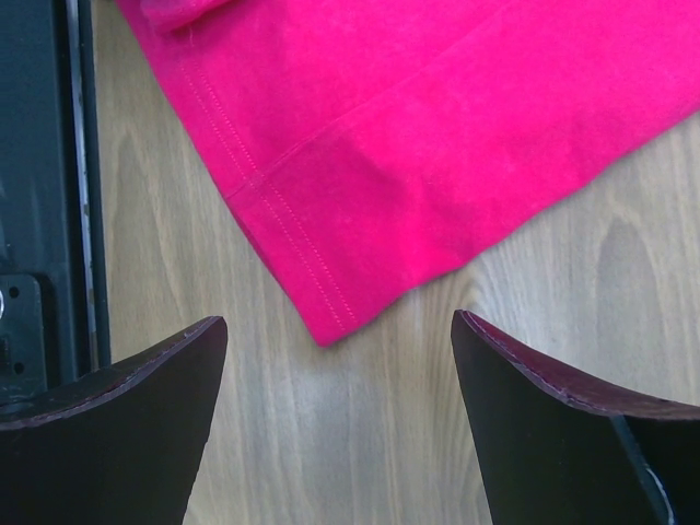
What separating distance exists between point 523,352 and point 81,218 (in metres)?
0.236

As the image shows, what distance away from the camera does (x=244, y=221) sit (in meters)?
0.215

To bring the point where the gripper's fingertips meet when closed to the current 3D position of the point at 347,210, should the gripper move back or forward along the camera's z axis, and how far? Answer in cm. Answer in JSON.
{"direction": "forward", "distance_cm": 5.8}

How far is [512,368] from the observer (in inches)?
3.72

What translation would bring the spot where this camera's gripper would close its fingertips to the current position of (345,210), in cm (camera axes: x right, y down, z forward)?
(0.2, -4.6, 5.8)

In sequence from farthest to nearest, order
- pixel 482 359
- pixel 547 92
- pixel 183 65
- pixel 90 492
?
pixel 183 65, pixel 547 92, pixel 482 359, pixel 90 492

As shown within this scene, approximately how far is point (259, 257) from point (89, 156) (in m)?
0.112

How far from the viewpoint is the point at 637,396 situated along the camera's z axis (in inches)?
3.02

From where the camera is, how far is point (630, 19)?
0.622 ft

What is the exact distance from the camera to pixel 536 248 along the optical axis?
0.657 ft

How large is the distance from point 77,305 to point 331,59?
188 millimetres

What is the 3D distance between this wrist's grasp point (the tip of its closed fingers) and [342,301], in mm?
56

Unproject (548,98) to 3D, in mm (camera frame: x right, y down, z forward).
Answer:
(88, -75, 193)

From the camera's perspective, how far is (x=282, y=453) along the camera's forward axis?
216 mm

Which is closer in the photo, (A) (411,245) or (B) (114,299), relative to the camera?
(A) (411,245)

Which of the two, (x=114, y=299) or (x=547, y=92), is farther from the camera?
(x=114, y=299)

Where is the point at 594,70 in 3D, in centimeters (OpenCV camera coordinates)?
(10.8, -8.7, 19.1)

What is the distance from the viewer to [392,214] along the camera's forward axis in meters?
0.203

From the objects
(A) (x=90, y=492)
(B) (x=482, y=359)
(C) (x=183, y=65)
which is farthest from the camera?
(C) (x=183, y=65)

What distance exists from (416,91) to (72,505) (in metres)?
0.195

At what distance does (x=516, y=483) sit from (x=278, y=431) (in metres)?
0.148

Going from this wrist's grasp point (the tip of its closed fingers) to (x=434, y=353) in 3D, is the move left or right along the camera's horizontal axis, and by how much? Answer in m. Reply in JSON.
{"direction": "right", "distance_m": 0.045}

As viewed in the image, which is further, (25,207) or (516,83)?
(25,207)

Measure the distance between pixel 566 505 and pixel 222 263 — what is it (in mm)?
185

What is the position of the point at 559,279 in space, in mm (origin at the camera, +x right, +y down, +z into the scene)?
(96, 6, 199)

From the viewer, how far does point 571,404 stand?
7.2cm

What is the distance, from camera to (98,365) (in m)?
0.233
